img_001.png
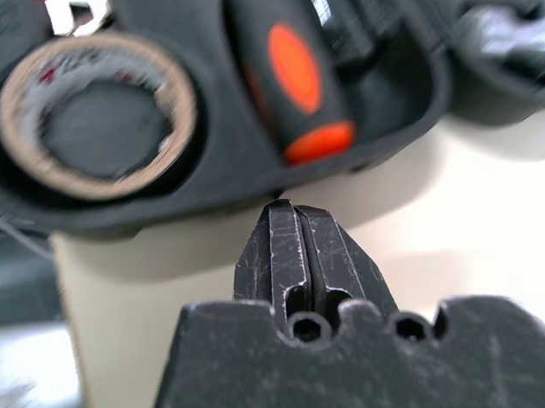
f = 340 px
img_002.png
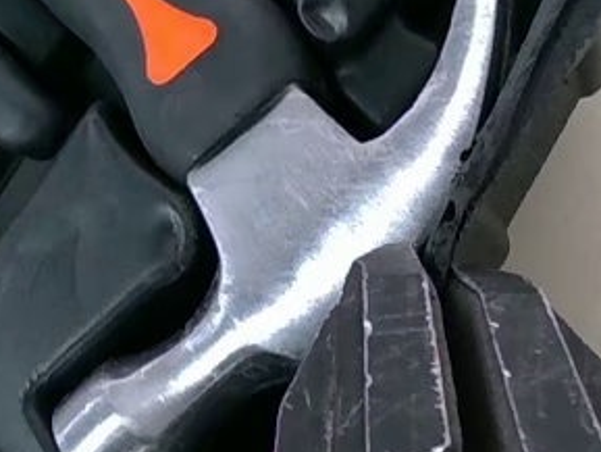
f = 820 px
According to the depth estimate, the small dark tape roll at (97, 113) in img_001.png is 10.3 centimetres from the camera.
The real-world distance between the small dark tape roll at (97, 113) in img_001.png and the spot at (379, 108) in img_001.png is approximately 9.4 centimetres.
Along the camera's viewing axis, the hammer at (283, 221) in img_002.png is 11.4 centimetres out.
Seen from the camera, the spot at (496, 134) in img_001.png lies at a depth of 13.7 centimetres.
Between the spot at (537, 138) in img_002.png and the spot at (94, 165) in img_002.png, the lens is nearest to the spot at (537, 138) in img_002.png.
